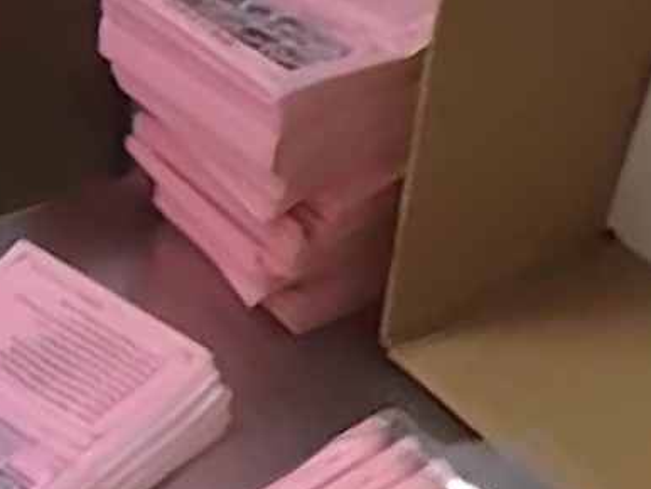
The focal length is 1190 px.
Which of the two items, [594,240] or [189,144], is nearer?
[189,144]

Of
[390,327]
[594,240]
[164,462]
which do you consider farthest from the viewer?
[594,240]

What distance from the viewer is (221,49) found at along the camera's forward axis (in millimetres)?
522

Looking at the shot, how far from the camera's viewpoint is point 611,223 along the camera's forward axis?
686 mm

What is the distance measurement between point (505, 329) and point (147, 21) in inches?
9.33

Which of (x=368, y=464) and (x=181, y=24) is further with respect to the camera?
(x=181, y=24)

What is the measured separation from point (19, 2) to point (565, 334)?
0.43 m

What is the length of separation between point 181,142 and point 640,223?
27.0cm

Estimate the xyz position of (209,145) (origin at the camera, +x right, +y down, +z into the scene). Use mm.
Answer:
(-53, -46, 547)

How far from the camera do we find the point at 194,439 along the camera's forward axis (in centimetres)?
53.3

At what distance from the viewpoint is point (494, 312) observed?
24.45 inches

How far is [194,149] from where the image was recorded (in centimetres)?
55.8

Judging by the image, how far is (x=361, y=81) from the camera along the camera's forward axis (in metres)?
0.53

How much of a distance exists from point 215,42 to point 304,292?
5.54 inches

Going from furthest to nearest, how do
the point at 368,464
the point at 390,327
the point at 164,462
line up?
the point at 390,327 > the point at 164,462 > the point at 368,464

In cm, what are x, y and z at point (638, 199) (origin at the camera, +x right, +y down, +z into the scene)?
(17.1, -2.4, 68.0)

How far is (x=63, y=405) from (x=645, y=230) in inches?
13.52

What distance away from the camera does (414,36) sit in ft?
1.82

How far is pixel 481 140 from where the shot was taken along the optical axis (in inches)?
22.07

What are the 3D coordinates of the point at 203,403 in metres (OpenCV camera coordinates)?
(-0.056, 0.073, 0.538)

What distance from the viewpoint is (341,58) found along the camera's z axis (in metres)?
0.53

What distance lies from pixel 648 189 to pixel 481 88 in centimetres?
17.8
